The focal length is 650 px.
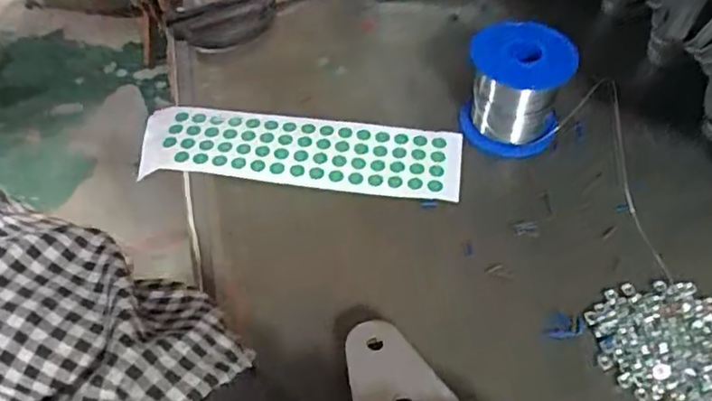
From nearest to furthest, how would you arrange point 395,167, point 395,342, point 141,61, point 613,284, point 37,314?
1. point 37,314
2. point 395,342
3. point 613,284
4. point 395,167
5. point 141,61

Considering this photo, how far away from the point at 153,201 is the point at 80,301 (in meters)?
1.33

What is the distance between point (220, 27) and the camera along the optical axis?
499 mm

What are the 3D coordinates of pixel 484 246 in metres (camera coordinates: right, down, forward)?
(0.076, 0.027, 0.385)

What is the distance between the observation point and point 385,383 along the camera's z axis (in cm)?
31.2

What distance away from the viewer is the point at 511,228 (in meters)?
0.39

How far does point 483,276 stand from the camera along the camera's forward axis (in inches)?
14.67

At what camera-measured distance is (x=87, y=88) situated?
1.68 metres

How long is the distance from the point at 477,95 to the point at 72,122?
131.0 cm

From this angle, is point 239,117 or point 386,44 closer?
point 239,117

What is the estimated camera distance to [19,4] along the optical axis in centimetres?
184.0

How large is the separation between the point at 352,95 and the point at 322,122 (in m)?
0.05

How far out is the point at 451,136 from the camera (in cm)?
44.1

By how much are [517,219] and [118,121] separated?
122.3 centimetres

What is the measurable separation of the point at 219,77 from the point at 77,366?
0.970 feet

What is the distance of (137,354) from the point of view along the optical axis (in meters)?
0.24

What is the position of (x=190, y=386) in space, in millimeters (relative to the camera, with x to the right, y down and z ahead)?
(-62, 69, 242)

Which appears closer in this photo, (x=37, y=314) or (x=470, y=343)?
(x=37, y=314)

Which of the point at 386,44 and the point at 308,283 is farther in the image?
the point at 386,44

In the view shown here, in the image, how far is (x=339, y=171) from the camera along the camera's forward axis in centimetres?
41.9

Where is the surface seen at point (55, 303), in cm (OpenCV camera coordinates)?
(-12.4, 4.2, 26.8)

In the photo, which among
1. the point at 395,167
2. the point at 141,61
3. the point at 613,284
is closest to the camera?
the point at 613,284

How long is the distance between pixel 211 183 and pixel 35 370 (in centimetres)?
18.7
